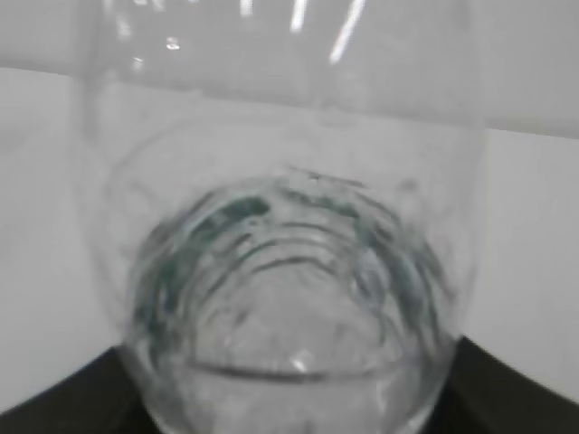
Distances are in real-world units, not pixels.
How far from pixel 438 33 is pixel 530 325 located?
25.8 centimetres

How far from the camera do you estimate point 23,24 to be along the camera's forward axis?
0.490 meters

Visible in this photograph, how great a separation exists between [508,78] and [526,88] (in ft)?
0.062

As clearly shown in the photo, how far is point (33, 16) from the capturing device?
0.480m

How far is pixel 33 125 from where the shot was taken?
0.419m

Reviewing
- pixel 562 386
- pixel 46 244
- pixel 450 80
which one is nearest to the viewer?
pixel 562 386

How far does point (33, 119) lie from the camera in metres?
0.427

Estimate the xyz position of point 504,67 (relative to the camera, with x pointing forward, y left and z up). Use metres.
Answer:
(0.390, -0.186, 0.116)

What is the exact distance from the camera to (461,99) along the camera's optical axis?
16.13 inches

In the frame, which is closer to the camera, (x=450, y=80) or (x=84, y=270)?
(x=84, y=270)

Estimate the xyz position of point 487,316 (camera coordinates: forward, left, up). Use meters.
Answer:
(0.253, -0.110, -0.066)

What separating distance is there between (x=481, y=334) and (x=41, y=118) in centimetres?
41.8

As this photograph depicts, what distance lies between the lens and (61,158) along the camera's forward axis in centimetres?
37.7

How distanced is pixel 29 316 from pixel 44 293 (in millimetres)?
16

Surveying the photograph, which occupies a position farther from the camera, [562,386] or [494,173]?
[494,173]

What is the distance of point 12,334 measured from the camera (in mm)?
244

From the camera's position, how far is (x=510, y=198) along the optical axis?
33.4 centimetres
